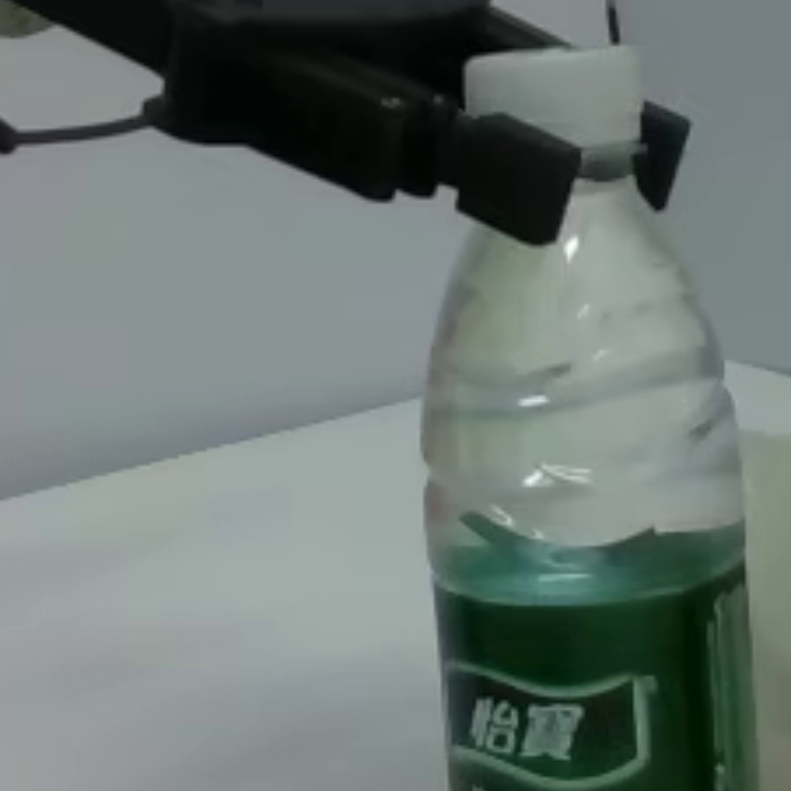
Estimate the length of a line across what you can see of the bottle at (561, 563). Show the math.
Real size ≈ 5.7 cm
Edges: (434, 571), (745, 553)
Apparent size = sqrt((745 - 434)^2 + (571 - 553)^2) = 312 px
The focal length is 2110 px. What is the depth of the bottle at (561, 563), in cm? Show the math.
Depth = focal length * real size / apparent size = 2110 * 5.7 / 312 = 38.5 cm
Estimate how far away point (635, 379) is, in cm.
37.6
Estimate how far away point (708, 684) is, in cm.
38.5
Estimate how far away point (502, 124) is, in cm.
36.7
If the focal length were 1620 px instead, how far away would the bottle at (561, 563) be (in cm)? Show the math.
Depth = focal length * real size / apparent size = 1620 * 5.7 / 312 = 29.6 cm
